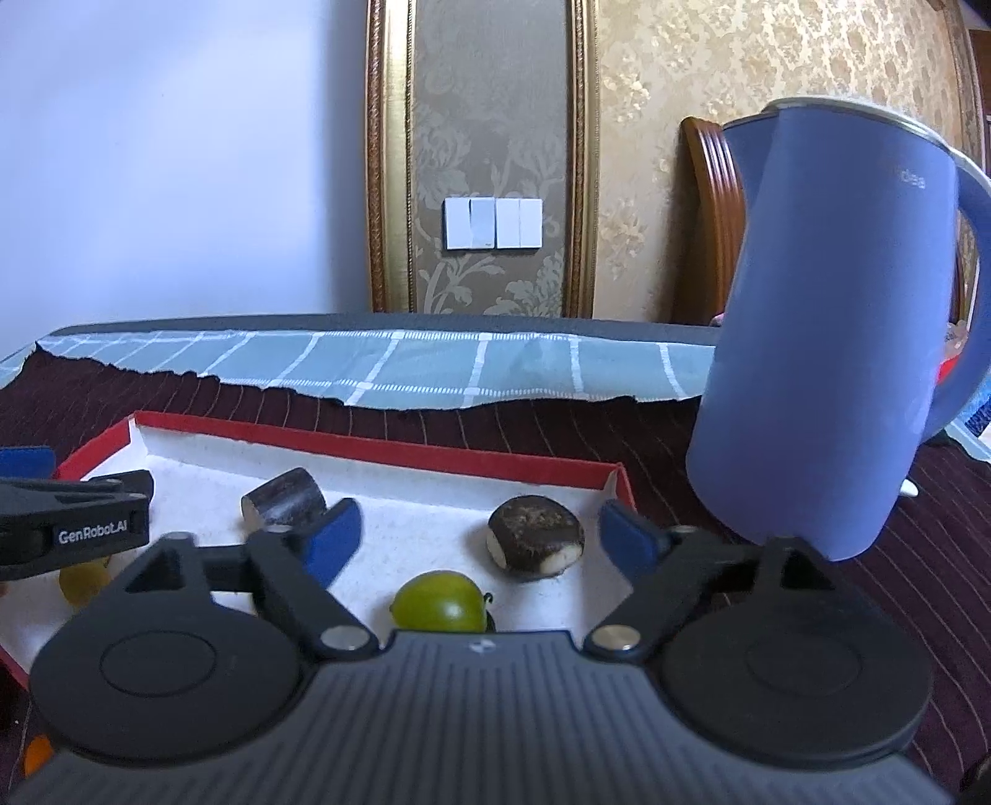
With x increasing rightward in the image, would sorting the list [the dark rounded fruit located at (x=536, y=537), the blue kettle] by descending x leave it unchanged?
no
If a laser pointer's dot moved from the dark rounded fruit located at (x=536, y=537) to the blue kettle on a screen displaying this picture, would it travel left or right?
right
